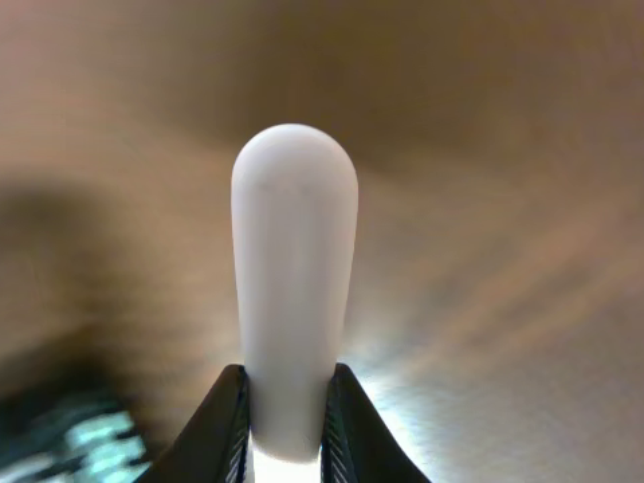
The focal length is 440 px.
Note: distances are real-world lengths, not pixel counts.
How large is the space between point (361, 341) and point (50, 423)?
156 mm

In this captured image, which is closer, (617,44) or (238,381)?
(238,381)

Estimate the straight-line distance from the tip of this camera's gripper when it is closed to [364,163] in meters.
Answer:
0.111

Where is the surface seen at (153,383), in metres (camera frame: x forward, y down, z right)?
(0.195, 0.065, -0.078)

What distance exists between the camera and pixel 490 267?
18.1 centimetres

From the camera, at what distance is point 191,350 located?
0.192 metres

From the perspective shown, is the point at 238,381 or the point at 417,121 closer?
the point at 238,381

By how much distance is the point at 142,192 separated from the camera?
7.31 inches

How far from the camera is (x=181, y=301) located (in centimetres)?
19.0

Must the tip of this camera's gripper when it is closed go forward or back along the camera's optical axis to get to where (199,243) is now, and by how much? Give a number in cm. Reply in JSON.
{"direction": "forward", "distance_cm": 9.2}

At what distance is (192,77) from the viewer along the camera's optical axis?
7.06 inches

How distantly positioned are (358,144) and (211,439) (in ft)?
0.448

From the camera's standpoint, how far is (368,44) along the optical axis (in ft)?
0.572

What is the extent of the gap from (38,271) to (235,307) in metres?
0.096

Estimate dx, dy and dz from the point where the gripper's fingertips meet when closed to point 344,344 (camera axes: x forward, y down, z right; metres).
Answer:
(0.093, 0.009, 0.018)

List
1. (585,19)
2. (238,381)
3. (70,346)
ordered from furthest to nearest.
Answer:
(70,346)
(585,19)
(238,381)

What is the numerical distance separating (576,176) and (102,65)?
7.87 inches

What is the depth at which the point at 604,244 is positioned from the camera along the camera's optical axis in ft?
0.582

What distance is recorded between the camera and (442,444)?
0.621ft

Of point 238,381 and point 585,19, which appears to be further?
point 585,19

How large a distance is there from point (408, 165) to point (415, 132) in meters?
0.013

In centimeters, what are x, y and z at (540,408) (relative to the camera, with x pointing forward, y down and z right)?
(18.6, 6.8, 8.9)

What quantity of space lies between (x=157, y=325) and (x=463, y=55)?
171 mm

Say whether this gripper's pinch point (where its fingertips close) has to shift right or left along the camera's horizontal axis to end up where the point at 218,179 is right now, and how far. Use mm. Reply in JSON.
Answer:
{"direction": "left", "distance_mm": 36}

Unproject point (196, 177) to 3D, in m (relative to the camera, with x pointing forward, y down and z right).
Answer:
(0.184, -0.028, -0.054)

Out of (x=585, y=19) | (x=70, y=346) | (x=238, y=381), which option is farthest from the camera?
(x=70, y=346)

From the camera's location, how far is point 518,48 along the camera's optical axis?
0.563 feet
